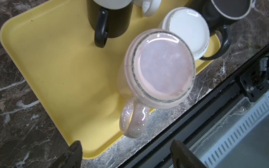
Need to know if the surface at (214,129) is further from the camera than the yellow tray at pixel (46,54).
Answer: Yes.
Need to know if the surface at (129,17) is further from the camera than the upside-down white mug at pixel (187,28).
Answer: Yes.
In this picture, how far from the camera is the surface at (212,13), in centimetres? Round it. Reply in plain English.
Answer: The range from the camera to the surface at (212,13) is 18 centimetres.
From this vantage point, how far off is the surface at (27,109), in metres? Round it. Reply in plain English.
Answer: The surface at (27,109) sits 0.18 metres from the camera.
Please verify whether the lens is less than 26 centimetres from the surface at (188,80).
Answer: Yes.
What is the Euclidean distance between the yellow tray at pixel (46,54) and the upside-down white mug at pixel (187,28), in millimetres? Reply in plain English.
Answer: The yellow tray at pixel (46,54) and the upside-down white mug at pixel (187,28) sit about 245 millimetres from each other.
